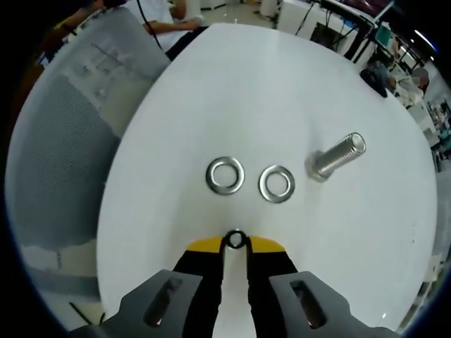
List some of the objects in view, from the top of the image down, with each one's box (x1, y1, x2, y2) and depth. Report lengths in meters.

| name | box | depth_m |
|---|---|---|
| silver metal bolt | [305, 132, 366, 182] | 0.123 |
| silver metal washer | [206, 156, 245, 195] | 0.140 |
| silver metal washer | [259, 165, 295, 204] | 0.132 |

